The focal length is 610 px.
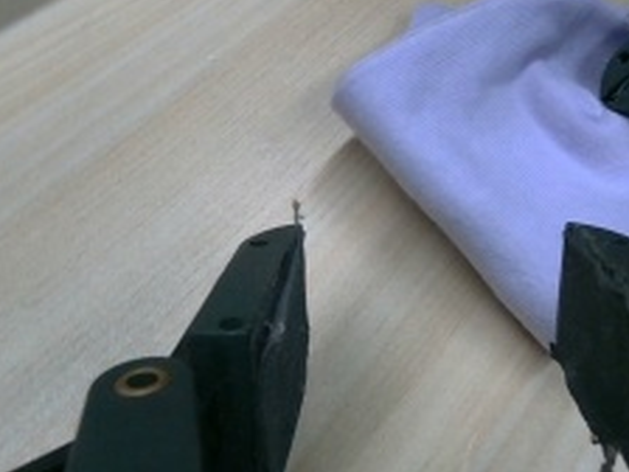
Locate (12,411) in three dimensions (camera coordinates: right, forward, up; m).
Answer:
(-0.057, 0.124, -0.033)

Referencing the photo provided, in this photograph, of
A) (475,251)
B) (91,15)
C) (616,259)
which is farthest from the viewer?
(91,15)

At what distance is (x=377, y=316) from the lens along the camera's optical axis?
140mm

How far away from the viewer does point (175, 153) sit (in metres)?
0.15

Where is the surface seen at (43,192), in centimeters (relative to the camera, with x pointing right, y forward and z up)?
(-6.0, 14.4, 1.0)

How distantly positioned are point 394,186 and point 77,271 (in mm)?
76

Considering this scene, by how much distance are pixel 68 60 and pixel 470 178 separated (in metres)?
0.10

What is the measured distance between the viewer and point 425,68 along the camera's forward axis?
13.9 centimetres

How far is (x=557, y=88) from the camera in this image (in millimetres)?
152

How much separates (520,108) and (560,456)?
0.276 ft

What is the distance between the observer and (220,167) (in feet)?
0.50

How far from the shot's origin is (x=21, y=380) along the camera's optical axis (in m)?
0.13

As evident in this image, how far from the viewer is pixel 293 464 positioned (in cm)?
12.4

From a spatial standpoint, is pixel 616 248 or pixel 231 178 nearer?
pixel 616 248

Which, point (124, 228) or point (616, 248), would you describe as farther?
point (124, 228)

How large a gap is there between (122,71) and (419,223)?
0.278 ft

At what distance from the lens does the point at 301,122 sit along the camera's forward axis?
161 mm

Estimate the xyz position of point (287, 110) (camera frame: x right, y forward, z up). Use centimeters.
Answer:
(-0.6, 16.2, 3.3)

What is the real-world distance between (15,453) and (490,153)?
0.12 metres

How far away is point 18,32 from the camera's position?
0.16 metres

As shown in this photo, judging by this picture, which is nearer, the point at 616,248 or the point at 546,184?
the point at 616,248

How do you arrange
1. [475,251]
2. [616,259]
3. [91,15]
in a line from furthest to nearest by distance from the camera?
[91,15] → [475,251] → [616,259]

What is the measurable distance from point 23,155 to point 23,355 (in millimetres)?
47
